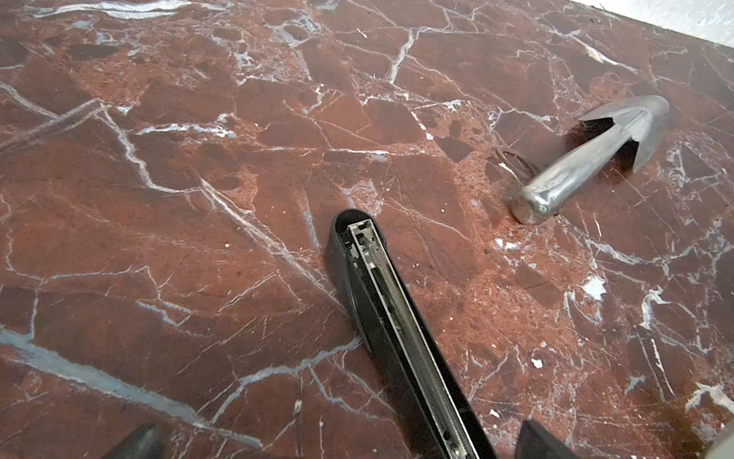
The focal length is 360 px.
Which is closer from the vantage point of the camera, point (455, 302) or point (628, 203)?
point (455, 302)

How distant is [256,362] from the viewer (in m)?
0.164

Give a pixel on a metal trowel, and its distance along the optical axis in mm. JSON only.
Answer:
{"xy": [592, 157], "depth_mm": 274}

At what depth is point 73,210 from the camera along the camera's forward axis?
16.9cm

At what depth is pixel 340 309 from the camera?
0.190m

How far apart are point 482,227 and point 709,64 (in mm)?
489

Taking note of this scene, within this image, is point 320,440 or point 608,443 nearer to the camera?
point 320,440

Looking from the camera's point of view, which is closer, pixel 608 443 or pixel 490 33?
pixel 608 443

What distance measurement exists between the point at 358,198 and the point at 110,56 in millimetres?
182

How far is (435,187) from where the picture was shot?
0.253 meters

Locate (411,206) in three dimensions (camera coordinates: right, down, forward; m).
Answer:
(0.028, -0.014, 0.239)

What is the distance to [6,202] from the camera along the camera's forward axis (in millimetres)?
161

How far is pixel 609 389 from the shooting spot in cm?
21.9

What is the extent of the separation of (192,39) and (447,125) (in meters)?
0.198

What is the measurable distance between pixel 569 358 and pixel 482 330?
57 millimetres

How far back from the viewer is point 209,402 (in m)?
0.150

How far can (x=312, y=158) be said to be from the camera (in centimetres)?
23.2

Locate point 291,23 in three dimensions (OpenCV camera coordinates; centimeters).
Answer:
(-6.3, -15.6, 29.2)
